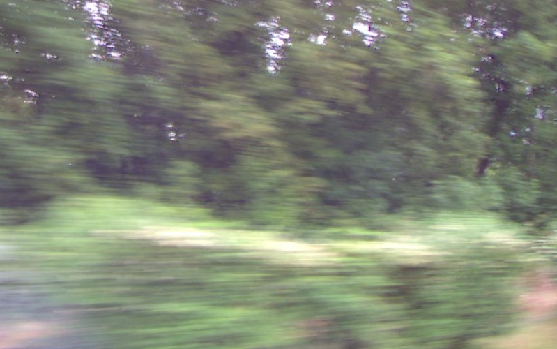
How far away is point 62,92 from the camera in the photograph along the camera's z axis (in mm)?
12424

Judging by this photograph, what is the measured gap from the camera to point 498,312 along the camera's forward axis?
833 cm

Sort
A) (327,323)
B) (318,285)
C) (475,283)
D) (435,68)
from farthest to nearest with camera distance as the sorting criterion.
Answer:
1. (435,68)
2. (475,283)
3. (327,323)
4. (318,285)

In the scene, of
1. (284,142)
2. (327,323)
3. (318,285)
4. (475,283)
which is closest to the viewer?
(318,285)

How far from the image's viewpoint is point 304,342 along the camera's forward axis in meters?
7.36

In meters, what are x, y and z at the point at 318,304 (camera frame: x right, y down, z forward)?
(0.35, 1.17, 6.55)

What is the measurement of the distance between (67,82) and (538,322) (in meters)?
8.74

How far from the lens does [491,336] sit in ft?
29.9

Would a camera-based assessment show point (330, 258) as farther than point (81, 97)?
No

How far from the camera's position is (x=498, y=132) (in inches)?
1096

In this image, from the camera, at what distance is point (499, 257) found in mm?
8326

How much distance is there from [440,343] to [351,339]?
2160 millimetres

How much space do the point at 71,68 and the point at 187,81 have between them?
16.0 ft

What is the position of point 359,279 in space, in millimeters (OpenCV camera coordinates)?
(746, 975, 6856)

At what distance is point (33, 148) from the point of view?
36.3ft

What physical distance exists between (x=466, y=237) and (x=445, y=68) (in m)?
9.43

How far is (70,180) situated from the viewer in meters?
13.7

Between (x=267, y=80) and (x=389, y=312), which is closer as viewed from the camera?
(x=389, y=312)

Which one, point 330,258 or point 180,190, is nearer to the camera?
point 330,258

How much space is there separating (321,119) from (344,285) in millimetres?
12580

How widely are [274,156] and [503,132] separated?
1479 centimetres

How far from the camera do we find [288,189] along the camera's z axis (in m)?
17.1

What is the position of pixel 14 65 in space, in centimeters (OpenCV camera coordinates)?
(-500, -203, 1258)
